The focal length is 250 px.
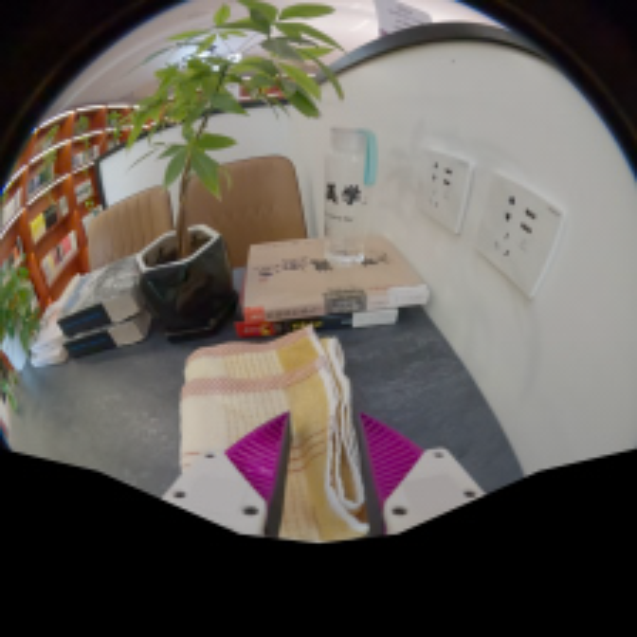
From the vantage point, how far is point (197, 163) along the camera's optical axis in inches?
6.01

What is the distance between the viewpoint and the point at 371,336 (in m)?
0.310

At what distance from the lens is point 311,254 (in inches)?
14.45

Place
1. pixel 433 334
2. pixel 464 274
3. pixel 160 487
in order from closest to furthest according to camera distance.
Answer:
pixel 160 487 → pixel 464 274 → pixel 433 334

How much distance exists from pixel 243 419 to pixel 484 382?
260mm

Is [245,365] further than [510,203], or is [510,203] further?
[245,365]

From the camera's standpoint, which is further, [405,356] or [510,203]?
[405,356]

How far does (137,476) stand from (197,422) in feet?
0.403

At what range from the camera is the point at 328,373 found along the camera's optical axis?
21.6cm

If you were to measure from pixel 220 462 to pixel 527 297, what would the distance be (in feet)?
0.828

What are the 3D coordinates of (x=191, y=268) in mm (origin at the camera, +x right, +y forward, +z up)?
(-142, 248, 55)

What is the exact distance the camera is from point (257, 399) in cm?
20.6

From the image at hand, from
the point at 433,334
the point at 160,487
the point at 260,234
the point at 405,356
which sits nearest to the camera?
the point at 160,487

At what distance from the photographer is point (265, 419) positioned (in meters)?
0.194

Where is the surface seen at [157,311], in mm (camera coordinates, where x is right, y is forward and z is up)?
(-200, 262, 8)

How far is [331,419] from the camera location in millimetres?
182

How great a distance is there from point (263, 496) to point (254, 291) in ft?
0.843

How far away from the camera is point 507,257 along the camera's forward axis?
0.171 meters

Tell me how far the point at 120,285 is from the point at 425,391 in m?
0.422

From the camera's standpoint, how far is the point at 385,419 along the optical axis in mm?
229

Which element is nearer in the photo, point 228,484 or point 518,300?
point 228,484

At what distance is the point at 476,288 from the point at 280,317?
0.226 m

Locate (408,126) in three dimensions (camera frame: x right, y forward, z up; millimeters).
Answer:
(124, 251, 266)
